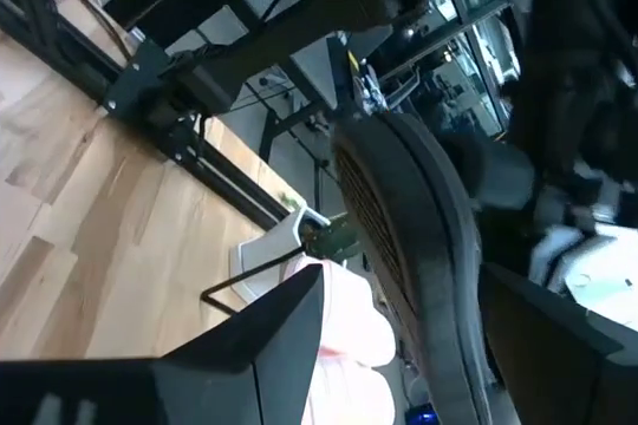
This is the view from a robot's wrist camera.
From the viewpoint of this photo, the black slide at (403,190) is 13.9 cm away.
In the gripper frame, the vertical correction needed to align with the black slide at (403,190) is 1.5 cm up.
